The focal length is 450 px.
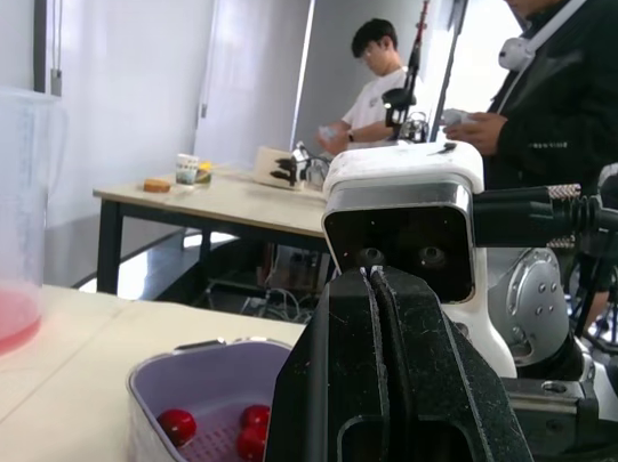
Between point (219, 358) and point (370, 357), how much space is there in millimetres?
358

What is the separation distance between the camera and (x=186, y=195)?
1.46 metres

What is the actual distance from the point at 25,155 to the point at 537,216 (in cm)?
47.9

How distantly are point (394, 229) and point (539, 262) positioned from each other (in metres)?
0.14

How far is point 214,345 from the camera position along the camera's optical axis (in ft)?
1.29

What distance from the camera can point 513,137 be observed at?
2.982 feet

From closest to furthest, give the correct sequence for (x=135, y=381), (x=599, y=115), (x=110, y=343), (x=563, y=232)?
(x=563, y=232)
(x=135, y=381)
(x=110, y=343)
(x=599, y=115)

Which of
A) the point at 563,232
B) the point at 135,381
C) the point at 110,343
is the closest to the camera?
the point at 563,232

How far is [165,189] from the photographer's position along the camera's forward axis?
4.779 feet

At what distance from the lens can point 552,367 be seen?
0.24 m

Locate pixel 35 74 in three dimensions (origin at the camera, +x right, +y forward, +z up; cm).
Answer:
(-71.0, 121.5, 40.7)

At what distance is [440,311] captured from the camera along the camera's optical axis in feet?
0.23

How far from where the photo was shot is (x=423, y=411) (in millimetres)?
56

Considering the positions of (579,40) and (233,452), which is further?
(579,40)

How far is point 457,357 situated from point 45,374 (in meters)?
0.49

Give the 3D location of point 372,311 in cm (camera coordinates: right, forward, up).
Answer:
(1.0, 7.2, -1.3)

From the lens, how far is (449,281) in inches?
5.09

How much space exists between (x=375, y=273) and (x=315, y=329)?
22 millimetres

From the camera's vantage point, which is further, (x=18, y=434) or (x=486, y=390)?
(x=18, y=434)

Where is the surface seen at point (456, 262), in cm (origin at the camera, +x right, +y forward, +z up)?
(4.2, 12.5, -0.9)

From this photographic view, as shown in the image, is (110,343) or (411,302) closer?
(411,302)

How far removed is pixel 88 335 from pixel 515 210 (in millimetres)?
529

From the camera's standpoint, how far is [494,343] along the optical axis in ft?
0.48
